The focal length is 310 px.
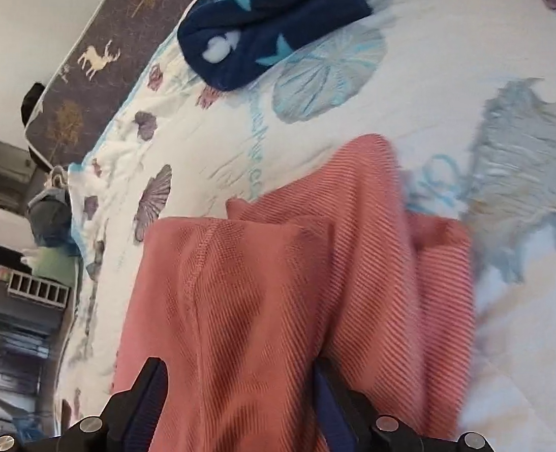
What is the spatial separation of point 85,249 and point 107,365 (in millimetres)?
1010

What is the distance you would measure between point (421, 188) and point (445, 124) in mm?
40

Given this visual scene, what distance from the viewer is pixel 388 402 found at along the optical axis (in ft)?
0.276

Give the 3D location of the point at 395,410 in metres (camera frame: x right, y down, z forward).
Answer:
(0.039, 0.056, 0.082)

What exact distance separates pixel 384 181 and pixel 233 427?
0.113m

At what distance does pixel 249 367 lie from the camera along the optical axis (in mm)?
109

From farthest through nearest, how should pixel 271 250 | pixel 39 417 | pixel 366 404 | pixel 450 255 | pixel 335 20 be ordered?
pixel 39 417, pixel 335 20, pixel 271 250, pixel 450 255, pixel 366 404

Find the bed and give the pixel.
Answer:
[516,333]

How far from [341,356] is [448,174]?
0.090 metres

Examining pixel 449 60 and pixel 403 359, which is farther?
pixel 449 60

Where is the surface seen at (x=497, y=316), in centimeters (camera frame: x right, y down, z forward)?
(7.9, 2.7, 8.7)

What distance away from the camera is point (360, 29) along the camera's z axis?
0.213 metres

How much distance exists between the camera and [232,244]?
137 mm

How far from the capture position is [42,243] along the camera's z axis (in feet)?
3.713

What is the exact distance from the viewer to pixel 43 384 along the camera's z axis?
9.370ft

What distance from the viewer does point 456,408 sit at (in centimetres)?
7.7

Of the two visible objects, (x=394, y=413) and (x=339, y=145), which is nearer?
(x=394, y=413)

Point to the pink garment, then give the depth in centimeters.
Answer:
(261, 282), 12.3 centimeters

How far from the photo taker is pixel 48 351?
3.217 metres
